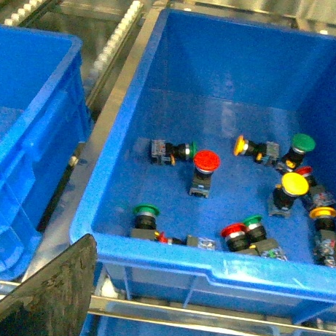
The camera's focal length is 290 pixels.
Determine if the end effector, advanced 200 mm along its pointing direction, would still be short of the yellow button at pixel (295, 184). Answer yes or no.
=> yes
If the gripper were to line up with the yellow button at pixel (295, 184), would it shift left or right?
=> right
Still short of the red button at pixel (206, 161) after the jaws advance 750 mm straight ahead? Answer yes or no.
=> no
